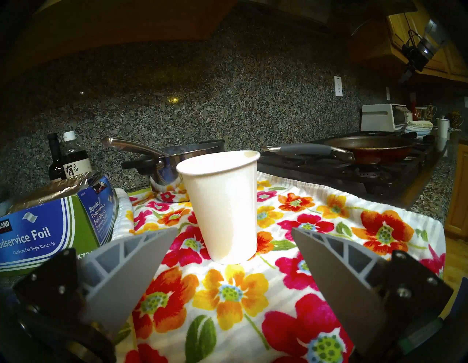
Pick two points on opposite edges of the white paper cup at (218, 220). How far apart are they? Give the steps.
Physical span ≈ 12.3 cm
Opposite edges: (218, 152), (218, 262)
Span in pixels = 262 − 152 = 110 px
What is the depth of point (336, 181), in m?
0.334
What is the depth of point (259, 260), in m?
0.183
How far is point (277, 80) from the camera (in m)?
0.726
